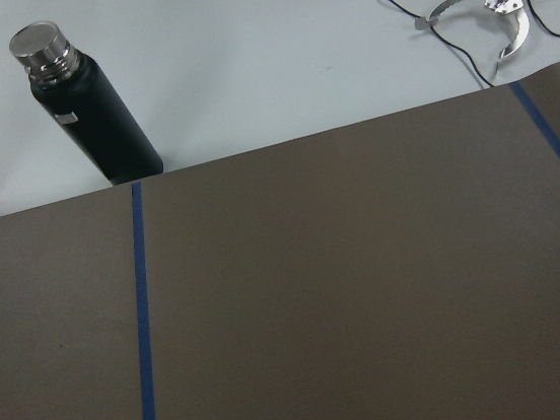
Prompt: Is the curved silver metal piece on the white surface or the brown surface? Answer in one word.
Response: White

Prompt: How far away does point <277, 268> sit from the point where this was shot?
Response: 0.394 meters.

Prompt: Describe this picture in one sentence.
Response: A black bottle with a silver cap is on a white surface beside a large brown area marked with blue strips, with a curved metal piece and a thin black cable near the top right.

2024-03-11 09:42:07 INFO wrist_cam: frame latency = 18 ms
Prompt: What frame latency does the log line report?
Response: 18 ms

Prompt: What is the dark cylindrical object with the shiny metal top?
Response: A black bottle

Prompt: Between point <484, 400> and the black bottle at pixel <89, 111>, which is at greater depth?
Response: The black bottle at pixel <89, 111>.

Prompt: Give me the depth of point <178, 63>.
Response: 0.662 meters.

Prompt: Could you work out the distance between point <484, 400> and the black bottle at pixel <89, 111>?
Response: 0.409 meters.

